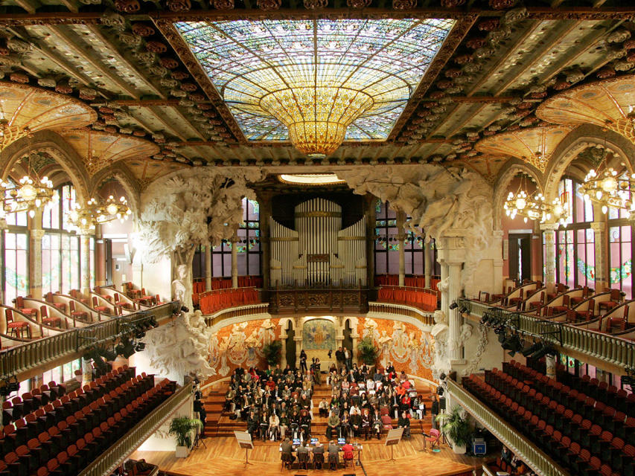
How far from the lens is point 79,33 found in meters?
8.16

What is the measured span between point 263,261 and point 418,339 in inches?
339

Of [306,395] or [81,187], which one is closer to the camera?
[81,187]

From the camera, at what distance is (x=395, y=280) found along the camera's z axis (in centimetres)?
2594

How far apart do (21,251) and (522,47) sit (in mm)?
17079

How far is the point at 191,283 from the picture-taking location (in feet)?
68.3

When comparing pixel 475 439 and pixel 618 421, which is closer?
pixel 618 421

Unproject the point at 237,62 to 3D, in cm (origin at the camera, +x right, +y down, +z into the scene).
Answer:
(-147, -321, 950)

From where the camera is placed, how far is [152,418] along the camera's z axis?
1486 cm

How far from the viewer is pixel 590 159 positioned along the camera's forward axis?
1872 cm

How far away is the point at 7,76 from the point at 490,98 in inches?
380

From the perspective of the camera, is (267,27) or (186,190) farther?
(186,190)

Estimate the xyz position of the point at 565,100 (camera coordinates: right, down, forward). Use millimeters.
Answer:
(5254, -2927, 10958)

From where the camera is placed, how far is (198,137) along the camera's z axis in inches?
616

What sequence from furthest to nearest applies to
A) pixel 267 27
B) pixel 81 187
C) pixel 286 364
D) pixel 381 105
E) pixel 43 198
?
1. pixel 286 364
2. pixel 81 187
3. pixel 381 105
4. pixel 43 198
5. pixel 267 27

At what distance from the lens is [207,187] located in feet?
66.4

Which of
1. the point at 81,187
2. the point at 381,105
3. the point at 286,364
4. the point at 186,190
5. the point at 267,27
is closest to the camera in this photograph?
the point at 267,27

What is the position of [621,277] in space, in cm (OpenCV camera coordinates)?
(1012, 133, 1722)

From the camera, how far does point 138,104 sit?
11728 millimetres

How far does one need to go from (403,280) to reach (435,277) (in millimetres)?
1675

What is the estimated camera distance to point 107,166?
17.3m

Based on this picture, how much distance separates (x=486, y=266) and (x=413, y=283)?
230 inches

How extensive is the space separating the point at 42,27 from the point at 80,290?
1132 cm
